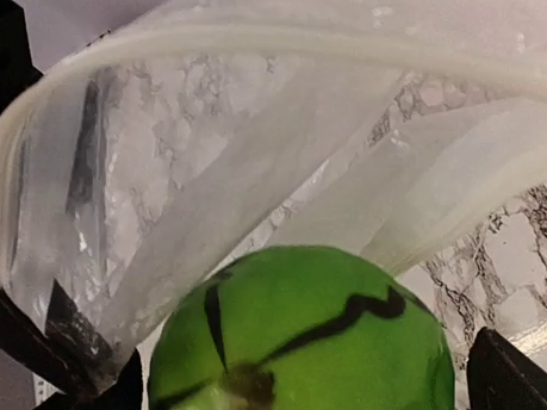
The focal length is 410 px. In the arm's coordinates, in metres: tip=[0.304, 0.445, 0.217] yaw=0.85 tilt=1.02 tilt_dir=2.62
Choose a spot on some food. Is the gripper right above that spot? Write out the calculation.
Food: pixel (300, 348)
Spot straight below the gripper: (302, 365)
Offset right in the picture ~ 0.009 m
Offset up in the picture ~ 0.002 m
Picture right, in the arm's axes = (cos(yaw), sin(yaw)) = (cos(0.85), sin(0.85)) = (0.660, 0.751)
Picture up, in the arm's axes = (-sin(yaw), cos(yaw)) = (-0.751, 0.660)
Move = offset right * picture right + offset up * picture up = 0.009 * (0.660, 0.751) + 0.002 * (-0.751, 0.660) = (0.004, 0.008) m
New position = tip + move = (0.304, 0.445) + (0.004, 0.008) = (0.308, 0.453) m
Distance to move = sqrt(0.004**2 + 0.008**2) = 0.009 m
Lined up (within 0.02 m)? 0.009 < 0.02, so yes
